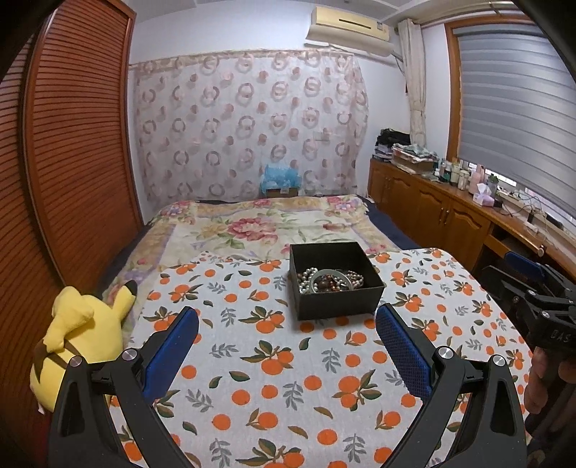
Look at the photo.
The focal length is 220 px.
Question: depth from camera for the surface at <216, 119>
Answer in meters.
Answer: About 1.733 meters.

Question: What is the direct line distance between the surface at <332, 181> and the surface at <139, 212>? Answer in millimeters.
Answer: Looks like 1783 millimeters.

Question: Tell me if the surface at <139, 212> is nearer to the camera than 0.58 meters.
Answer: no

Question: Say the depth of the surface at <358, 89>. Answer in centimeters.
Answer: Depth: 174.6 centimeters.

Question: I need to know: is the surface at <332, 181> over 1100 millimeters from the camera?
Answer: yes

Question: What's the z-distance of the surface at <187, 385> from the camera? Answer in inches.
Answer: Maybe 8.4 inches.

